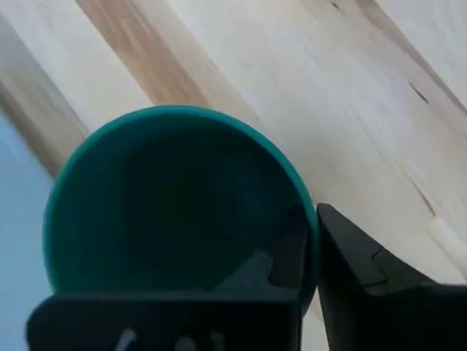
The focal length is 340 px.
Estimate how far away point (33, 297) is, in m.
0.233
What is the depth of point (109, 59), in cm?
22.2
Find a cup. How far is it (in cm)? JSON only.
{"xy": [169, 202], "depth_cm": 15.4}
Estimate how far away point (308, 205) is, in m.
0.091
